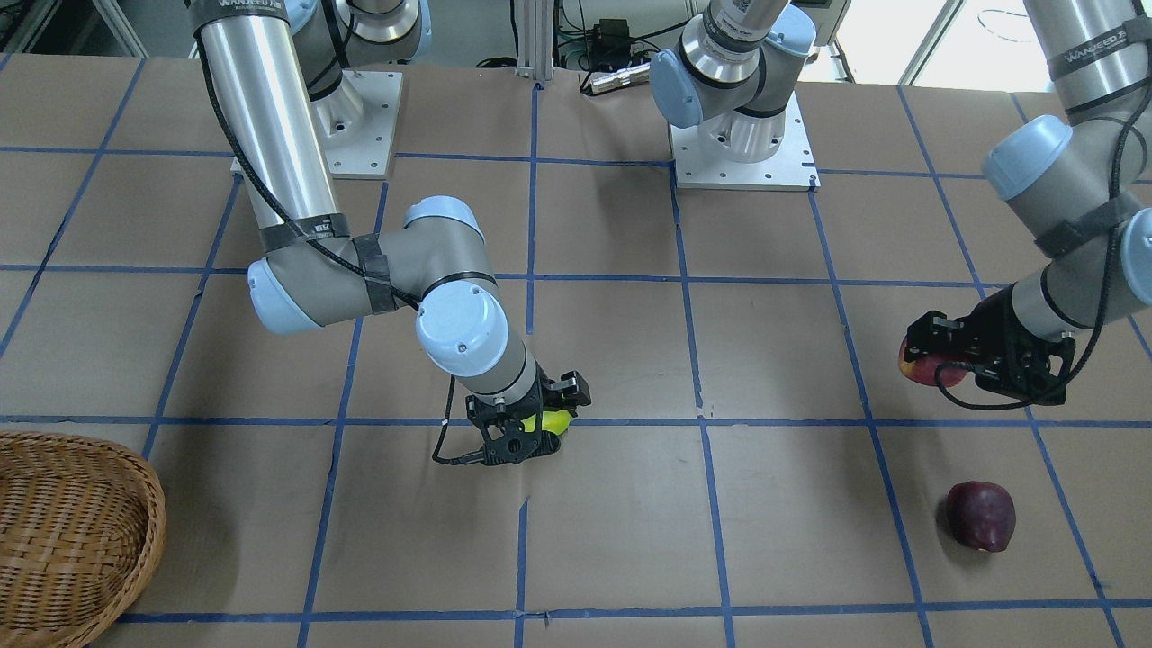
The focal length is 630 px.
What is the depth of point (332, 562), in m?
0.75
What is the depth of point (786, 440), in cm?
86.1
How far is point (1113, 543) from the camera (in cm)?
80.9
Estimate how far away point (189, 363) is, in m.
0.87
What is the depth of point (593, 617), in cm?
73.8
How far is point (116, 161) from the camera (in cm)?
104.6
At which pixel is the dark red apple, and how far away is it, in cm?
(983, 514), 75.1 cm
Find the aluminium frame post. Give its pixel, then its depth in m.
(534, 18), 1.088 m
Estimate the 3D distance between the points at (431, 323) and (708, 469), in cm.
45.5
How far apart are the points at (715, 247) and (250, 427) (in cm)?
73.5
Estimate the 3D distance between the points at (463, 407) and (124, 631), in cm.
45.1
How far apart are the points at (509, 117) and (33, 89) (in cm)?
84.2
